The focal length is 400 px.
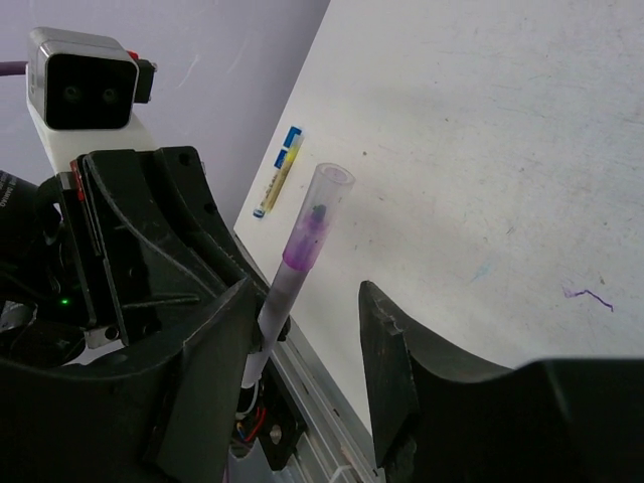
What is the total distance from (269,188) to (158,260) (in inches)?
16.01

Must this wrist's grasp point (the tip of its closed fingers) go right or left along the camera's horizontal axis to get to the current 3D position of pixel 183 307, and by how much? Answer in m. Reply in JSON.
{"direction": "left", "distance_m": 0.058}

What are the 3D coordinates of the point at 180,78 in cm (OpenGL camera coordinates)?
(-21.4, 25.4, -59.0)

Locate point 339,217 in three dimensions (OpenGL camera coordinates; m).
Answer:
(0.019, 0.033, -0.444)

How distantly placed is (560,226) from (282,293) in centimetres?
19.9

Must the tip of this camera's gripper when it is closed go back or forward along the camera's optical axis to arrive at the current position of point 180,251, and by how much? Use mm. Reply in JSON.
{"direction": "forward", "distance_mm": 29}

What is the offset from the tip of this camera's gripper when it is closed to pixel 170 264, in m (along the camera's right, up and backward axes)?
(-0.062, 0.009, -0.028)

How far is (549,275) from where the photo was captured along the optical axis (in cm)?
24.9

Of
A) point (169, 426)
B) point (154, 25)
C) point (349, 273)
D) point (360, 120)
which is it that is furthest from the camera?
point (154, 25)

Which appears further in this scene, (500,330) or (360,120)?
(360,120)

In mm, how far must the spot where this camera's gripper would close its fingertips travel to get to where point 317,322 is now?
290

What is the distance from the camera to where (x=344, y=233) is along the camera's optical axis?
429 millimetres

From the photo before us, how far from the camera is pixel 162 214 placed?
207 mm

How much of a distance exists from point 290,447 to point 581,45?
1.414 ft

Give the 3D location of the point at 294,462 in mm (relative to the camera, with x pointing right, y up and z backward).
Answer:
(-30, -227, -412)

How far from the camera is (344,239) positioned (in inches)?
16.78

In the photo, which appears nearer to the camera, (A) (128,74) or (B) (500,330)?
(A) (128,74)

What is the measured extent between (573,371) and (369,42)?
51.2 cm

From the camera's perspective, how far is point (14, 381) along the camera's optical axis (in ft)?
0.12

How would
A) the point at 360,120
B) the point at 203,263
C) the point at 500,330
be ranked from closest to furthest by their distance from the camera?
the point at 203,263
the point at 500,330
the point at 360,120

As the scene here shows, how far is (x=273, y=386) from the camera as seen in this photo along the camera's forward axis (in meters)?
0.45

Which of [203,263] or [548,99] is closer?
[203,263]

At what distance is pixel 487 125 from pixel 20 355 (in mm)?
383

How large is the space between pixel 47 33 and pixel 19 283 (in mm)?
149

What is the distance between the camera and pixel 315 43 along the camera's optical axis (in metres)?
0.59

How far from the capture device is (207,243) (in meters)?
0.19

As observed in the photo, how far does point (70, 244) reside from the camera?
0.20 meters
